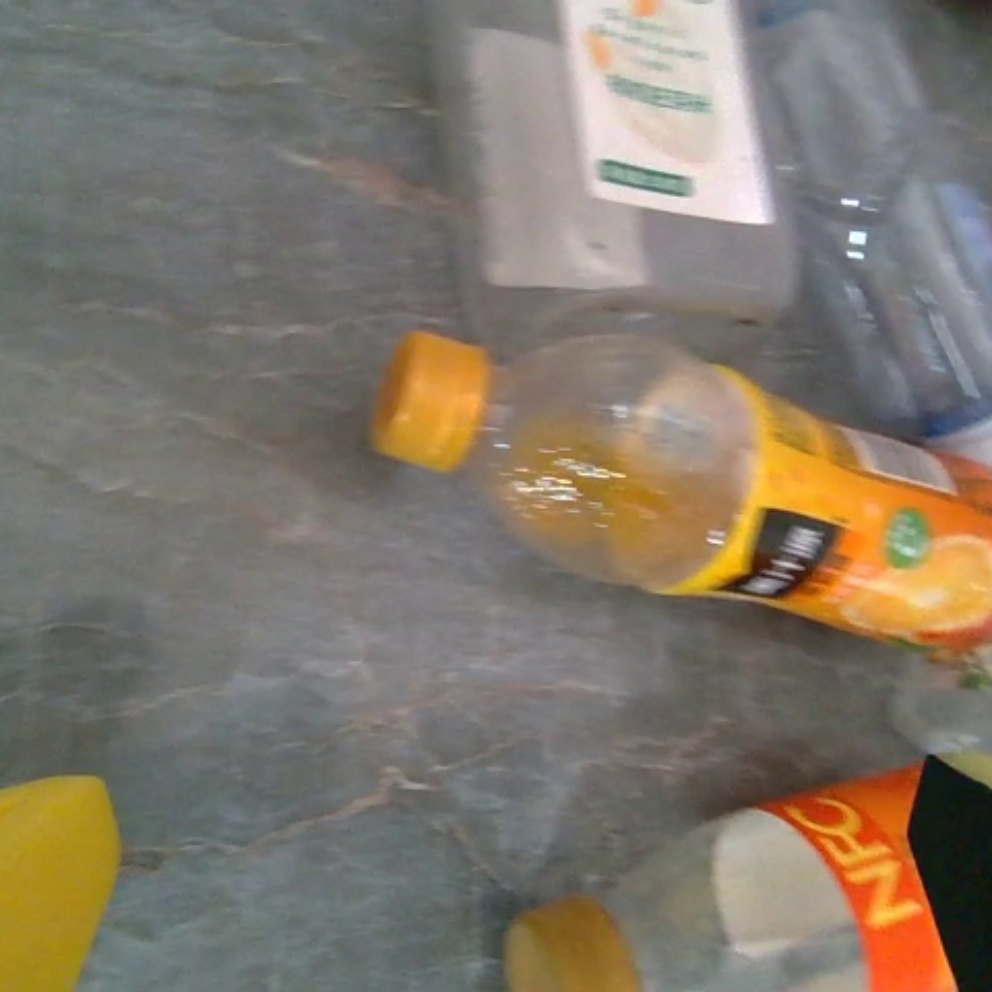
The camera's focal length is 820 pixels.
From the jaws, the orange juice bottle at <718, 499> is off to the right as seen in the photo.
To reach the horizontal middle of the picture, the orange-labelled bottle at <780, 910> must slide left.
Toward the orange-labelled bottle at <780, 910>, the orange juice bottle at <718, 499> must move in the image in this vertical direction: down.
